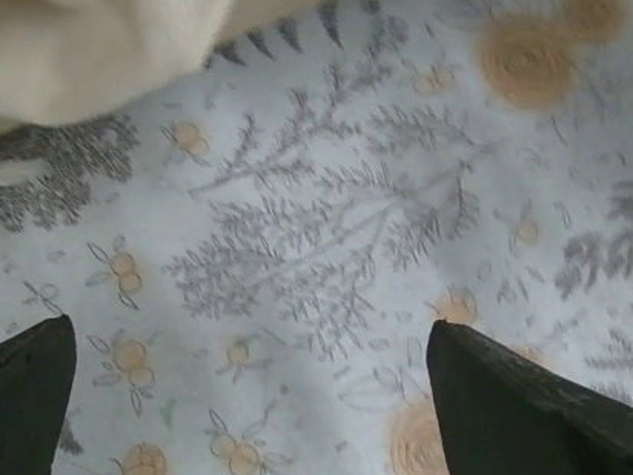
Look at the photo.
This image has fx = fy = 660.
> For this image, determine the depth of the surface at (x=616, y=28). In millimetres, please. Digits only.
313
> Say how far the surface at (x=343, y=69) is from the surface at (x=103, y=322). In millimetres, please. Digits only.
148
> Distance, the surface at (x=357, y=96) to the surface at (x=389, y=371) (millimetres)? Digits only.
118
> Any idea how far the surface at (x=218, y=398) is from the surface at (x=426, y=242) (millimetres)? Digits only.
107
> what is distance of the surface at (x=218, y=398) to the camera
In millimetres, please. Digits only.
258
> How far back from the lens is the surface at (x=103, y=322) (millimetres)? Digits only.
258
> I'd like the distance from the camera to the surface at (x=426, y=242). In millimetres, please. Digits only.
281
